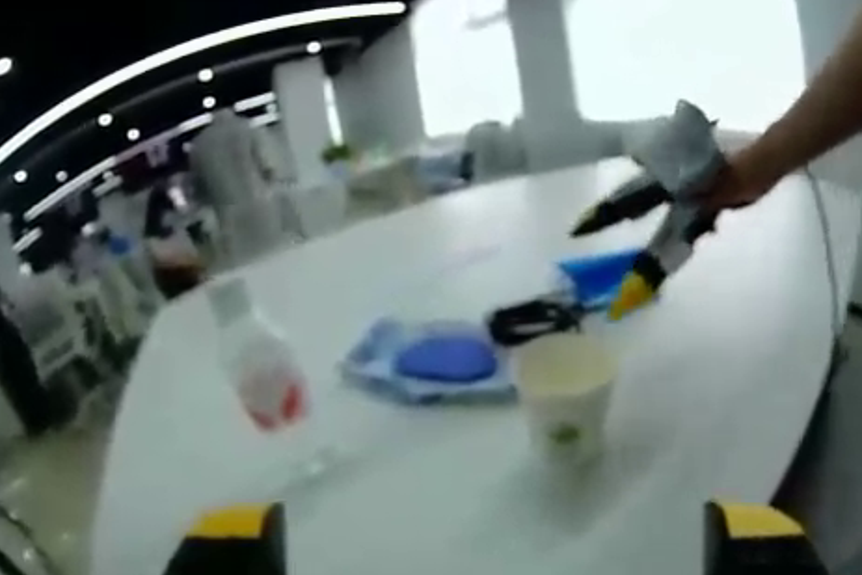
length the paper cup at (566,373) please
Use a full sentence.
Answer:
At its longest, the paper cup at (566,373) measures roughly 9.5 cm.
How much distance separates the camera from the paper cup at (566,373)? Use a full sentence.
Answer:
Measured from the camera, the paper cup at (566,373) is 27.1 cm away.
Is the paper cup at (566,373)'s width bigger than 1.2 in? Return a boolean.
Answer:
True
